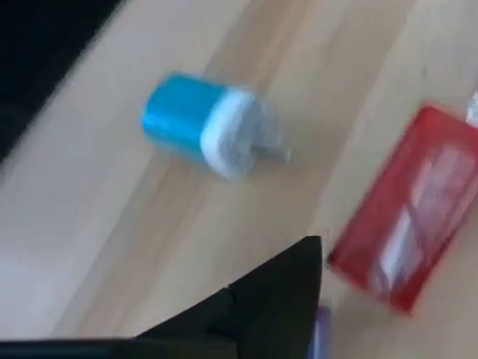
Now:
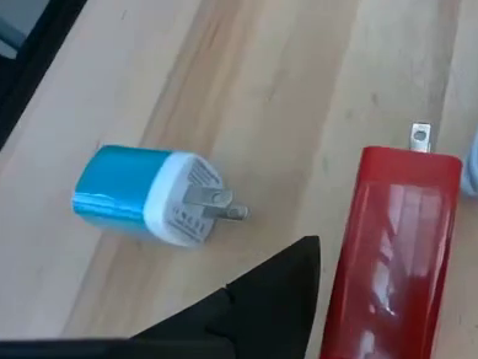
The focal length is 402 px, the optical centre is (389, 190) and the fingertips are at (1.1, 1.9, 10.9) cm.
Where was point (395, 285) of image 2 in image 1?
[405, 242]
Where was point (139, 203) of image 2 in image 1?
[197, 131]
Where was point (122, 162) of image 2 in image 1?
[187, 93]
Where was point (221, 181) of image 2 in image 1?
[272, 123]
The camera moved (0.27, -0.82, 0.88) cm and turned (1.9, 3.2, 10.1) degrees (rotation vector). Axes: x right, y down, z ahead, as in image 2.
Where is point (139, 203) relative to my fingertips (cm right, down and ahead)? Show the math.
Match in image 1: (197, 131)
Lens distortion: small
Without the rotation = (197, 131) rotated by (-1.9, -3.2, -10.1) degrees = (163, 180)
Parallax in x = 163 − 139 = 24 px
Pixels from centre = 163 − 389 = -226 px
Depth = (focal length × move right − pixels from centre × move ahead) / parallax = (402 × 0.27 − (-226) × 0.88) / 24 = (108.54 − (-198.88)) / 24 = 307.42 / 24 = 12.8 cm
Right of the camera = (x − centre x) × depth / focal length = (139 − 389) × 12.8 / 402 = -8.0 cm
Down from the camera = (y − centre y) × depth / focal length = (203 − 190) × 12.8 / 402 = 0.4 cm
Offset = (right, down, depth) − fingertips = (-8.0, 0.4, 12.8) − (1.1, 1.9, 10.9) = (-9.1, -1.5, 1.9) cm
Between the fingers? no
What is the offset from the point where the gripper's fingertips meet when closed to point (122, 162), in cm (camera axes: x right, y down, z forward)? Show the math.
Match in image 1: (187, 93)
Lens distortion: small
Without the rotation = (187, 93) rotated by (-1.9, -3.2, -10.1) degrees = (146, 144)
Parallax in x = 146 − 122 = 24 px
Pixels from centre = 146 − 389 = -243 px
Depth = (focal length × move right − pixels from centre × move ahead) / parallax = (402 × 0.27 − (-243) × 0.88) / 24 = (108.54 − (-213.84)) / 24 = 322.38 / 24 = 13.4 cm
Right of the camera = (x − centre x) × depth / focal length = (122 − 389) × 13.4 / 402 = -8.9 cm
Down from the camera = (y − centre y) × depth / focal length = (162 − 190) × 13.4 / 402 = -0.9 cm
Offset = (right, down, depth) − fingertips = (-8.9, -0.9, 13.4) − (1.1, 1.9, 10.9) = (-10.0, -2.8, 2.5) cm
Between the fingers? no
